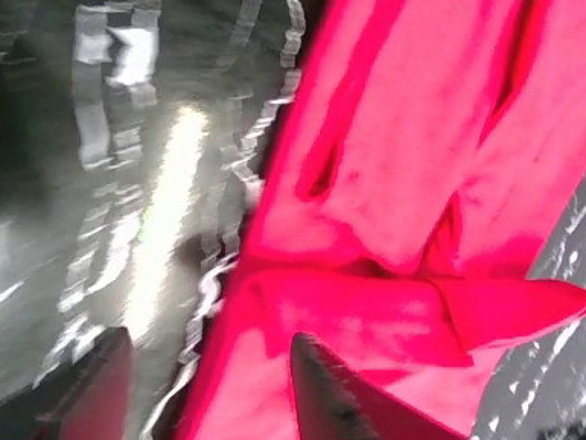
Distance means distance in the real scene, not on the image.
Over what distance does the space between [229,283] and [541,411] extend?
1.239 ft

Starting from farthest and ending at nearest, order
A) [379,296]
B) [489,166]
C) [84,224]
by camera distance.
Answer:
[489,166] > [379,296] > [84,224]

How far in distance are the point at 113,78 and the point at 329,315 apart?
117 mm

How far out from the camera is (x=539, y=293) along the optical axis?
0.928ft

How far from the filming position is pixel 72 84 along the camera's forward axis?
0.504 ft

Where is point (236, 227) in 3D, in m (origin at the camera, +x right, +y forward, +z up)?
(-0.020, 0.210, -0.003)

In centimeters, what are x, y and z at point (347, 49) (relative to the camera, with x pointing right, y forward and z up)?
(1.7, 19.8, 5.4)

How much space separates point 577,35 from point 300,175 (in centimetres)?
13.3

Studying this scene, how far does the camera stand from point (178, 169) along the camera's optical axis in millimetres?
185

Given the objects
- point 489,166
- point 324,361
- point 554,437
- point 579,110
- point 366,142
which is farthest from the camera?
point 554,437

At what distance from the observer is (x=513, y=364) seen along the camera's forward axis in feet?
1.36

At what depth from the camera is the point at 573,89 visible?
0.28m

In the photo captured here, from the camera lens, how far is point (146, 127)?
6.78 inches

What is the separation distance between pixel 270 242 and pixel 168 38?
0.08m

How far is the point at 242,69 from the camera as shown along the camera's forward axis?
18.5 centimetres

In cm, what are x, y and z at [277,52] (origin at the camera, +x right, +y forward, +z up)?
(-0.5, 19.1, 5.2)

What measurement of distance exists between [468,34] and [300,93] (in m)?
0.07

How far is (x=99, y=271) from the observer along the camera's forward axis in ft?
0.60

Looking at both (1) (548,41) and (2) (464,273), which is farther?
(2) (464,273)

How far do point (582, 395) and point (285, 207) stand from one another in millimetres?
442

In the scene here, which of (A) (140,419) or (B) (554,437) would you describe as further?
(B) (554,437)

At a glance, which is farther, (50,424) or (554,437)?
(554,437)

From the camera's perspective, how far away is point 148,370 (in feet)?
0.70
